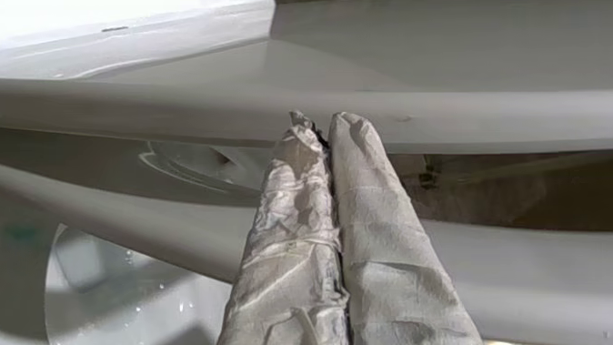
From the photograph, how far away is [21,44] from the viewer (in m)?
0.430

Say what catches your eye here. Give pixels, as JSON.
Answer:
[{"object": "lid", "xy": [549, 63]}]

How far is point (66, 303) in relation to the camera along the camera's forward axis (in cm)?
60.1

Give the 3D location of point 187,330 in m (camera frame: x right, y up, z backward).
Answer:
(-0.136, -0.181, -0.666)

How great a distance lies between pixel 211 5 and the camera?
572mm

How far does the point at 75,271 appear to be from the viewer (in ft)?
2.091

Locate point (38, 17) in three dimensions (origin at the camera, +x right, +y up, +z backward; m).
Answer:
(-0.206, 0.119, -0.442)

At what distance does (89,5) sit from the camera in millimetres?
475

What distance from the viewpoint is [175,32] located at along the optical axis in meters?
0.531

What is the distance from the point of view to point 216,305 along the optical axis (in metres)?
0.673

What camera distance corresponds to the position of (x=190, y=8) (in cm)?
55.3
